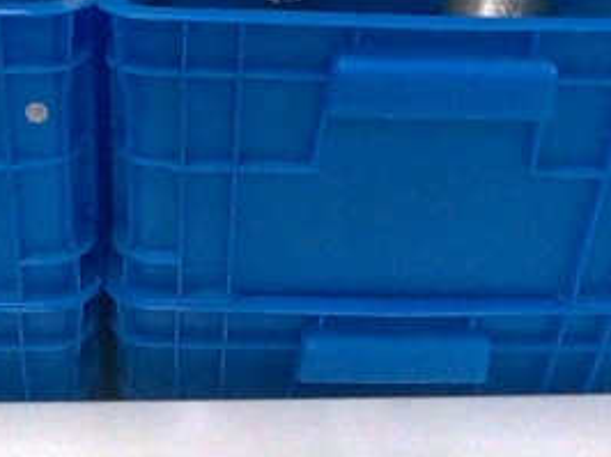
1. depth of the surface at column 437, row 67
42.5 centimetres
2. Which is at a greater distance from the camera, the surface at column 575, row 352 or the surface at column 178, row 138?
the surface at column 575, row 352
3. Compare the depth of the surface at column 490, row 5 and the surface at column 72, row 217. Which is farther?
the surface at column 490, row 5
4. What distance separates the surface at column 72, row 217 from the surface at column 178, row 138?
6.7 centimetres
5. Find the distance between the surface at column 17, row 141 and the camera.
42.7 centimetres
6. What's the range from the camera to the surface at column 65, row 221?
45.5 centimetres
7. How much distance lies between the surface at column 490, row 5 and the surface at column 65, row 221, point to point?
35.0 centimetres
